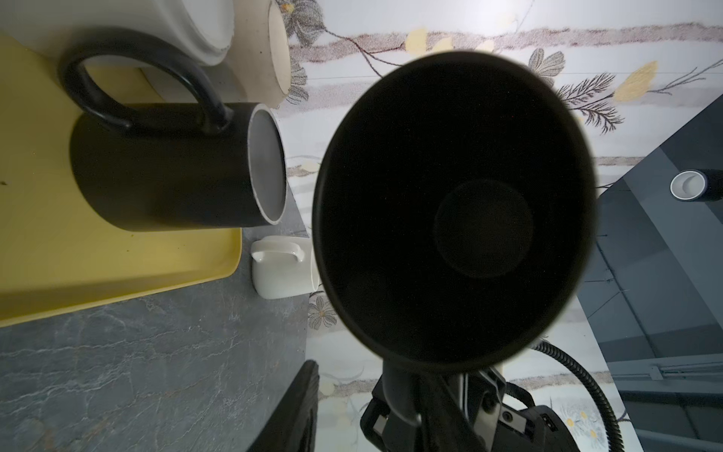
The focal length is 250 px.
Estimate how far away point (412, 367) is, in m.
0.07
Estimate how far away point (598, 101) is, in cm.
53.6
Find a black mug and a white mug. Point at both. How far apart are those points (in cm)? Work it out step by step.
Black mug: at (171, 165), depth ≈ 14.8 cm
White mug: at (284, 272), depth ≈ 36.3 cm
Difference in the image plane ≈ 9.8 cm
Depth difference = 36.3 − 14.8 = 21.5 cm
Distance = √(difference in the image plane² + depth difference²) = √(9.8² + 21.5²) = 23.6 cm
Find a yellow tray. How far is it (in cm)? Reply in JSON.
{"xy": [73, 264], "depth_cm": 14.2}
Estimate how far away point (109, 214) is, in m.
0.16
